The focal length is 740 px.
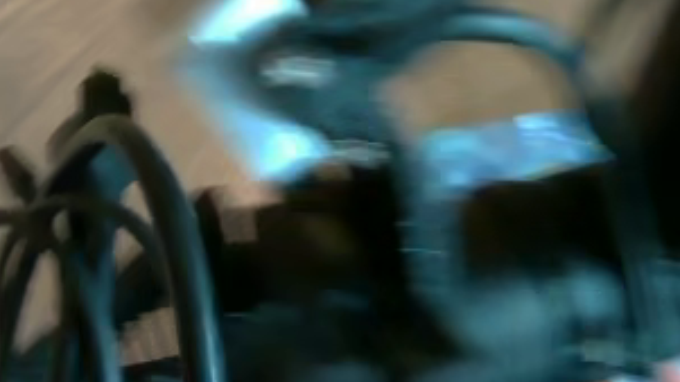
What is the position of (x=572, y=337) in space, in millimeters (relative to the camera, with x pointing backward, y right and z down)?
(-172, 51, 33)

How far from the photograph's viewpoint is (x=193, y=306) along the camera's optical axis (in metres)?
0.09

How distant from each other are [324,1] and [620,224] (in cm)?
8.9

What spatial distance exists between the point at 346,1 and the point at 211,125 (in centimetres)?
42.6

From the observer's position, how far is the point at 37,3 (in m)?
0.41

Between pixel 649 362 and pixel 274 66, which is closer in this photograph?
pixel 274 66

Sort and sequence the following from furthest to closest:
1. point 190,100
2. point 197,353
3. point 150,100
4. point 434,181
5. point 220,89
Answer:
point 190,100 → point 150,100 → point 434,181 → point 220,89 → point 197,353

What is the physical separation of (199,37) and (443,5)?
45mm

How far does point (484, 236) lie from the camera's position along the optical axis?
175 millimetres

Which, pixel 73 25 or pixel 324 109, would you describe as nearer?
pixel 324 109

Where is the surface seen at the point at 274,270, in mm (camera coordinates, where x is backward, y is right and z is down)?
(-162, -15, 17)

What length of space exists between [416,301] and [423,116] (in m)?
0.80

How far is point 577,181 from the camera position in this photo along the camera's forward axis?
186 mm

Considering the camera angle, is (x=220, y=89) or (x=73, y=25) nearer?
(x=220, y=89)

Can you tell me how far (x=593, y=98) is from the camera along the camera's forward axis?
0.558 feet

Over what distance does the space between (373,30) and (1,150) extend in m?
0.30

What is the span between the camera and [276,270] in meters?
0.16

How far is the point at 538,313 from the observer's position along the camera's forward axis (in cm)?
16.8

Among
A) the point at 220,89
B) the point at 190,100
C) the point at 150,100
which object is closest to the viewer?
the point at 220,89

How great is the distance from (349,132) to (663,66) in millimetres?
61

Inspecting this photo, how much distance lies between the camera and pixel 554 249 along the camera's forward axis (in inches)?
6.89

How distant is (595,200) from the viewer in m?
0.18

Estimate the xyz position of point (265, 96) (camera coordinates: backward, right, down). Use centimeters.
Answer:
(-13.5, -1.4, -1.7)
